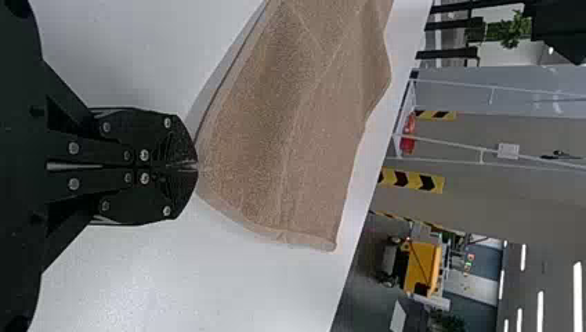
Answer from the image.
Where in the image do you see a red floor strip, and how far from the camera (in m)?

No red floor strip in view, so I can't say.

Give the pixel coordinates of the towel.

(x=275, y=139)

